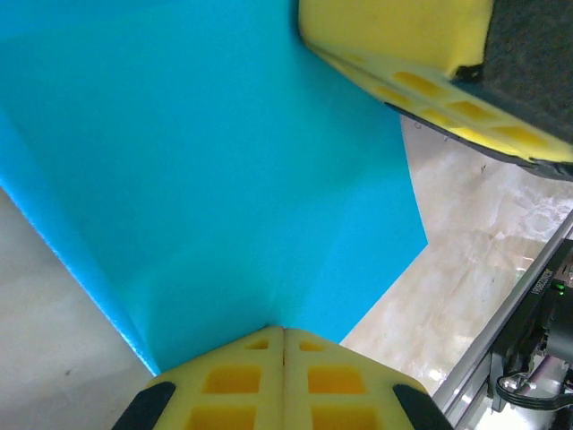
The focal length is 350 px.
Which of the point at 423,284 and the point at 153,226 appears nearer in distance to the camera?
the point at 153,226

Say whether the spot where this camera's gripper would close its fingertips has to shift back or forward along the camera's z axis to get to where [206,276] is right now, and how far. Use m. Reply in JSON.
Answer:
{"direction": "back", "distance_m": 0.019}

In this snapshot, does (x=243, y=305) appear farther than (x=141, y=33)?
Yes

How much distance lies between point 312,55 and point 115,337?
7.2 centimetres

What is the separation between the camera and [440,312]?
0.170 meters

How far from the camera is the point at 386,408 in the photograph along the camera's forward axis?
0.057 meters

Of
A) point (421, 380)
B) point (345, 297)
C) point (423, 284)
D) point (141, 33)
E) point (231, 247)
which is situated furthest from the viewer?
point (421, 380)

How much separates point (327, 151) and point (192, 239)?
4.1 centimetres

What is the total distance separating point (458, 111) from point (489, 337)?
23.1cm

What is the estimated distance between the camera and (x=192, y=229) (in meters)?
0.070

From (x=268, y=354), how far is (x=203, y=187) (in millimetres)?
38

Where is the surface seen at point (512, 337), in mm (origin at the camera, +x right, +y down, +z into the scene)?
(173, 89, 259)

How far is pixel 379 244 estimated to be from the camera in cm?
11.6

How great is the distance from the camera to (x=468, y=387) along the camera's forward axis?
9.12 inches

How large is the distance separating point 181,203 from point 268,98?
0.095ft

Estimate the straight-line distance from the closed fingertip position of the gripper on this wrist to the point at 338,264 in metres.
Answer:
0.028

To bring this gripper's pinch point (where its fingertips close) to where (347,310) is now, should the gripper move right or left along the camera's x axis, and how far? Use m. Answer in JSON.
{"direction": "right", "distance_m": 0.021}

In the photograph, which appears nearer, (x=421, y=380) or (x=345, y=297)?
(x=345, y=297)

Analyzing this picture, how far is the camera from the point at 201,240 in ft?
0.236

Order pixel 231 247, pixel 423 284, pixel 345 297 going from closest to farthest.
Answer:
pixel 231 247, pixel 345 297, pixel 423 284

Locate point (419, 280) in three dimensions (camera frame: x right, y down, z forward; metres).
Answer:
(0.058, 0.026, 0.147)

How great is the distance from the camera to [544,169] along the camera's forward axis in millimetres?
80

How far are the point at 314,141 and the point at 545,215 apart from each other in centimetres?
28.3

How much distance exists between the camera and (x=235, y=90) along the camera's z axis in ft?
0.227

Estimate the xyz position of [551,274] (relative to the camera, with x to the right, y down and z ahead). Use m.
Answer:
(0.246, 0.051, 0.316)

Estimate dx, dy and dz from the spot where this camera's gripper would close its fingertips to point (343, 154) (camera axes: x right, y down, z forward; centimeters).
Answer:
(1.6, -5.1, 0.1)

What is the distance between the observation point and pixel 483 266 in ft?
0.658
